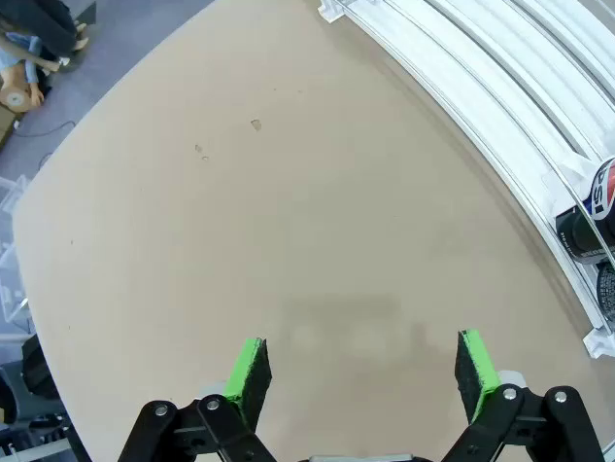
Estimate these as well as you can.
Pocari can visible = NO
